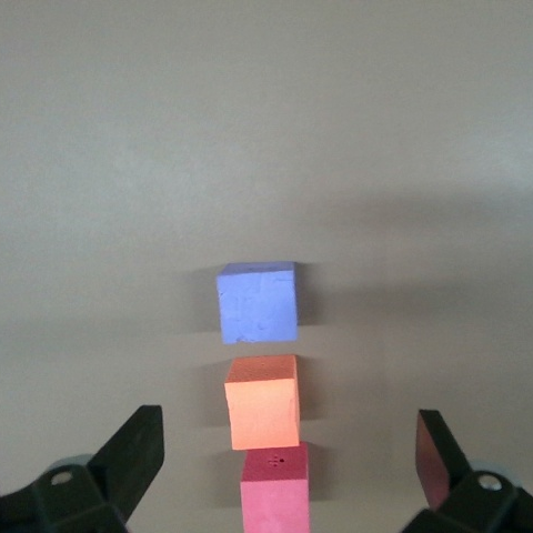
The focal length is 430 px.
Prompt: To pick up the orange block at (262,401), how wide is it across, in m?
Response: 0.061

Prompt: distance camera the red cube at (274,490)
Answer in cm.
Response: 38.4

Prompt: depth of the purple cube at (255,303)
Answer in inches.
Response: 14.0

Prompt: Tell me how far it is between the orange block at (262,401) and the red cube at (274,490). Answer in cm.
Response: 8.7

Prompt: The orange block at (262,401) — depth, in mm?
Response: 366

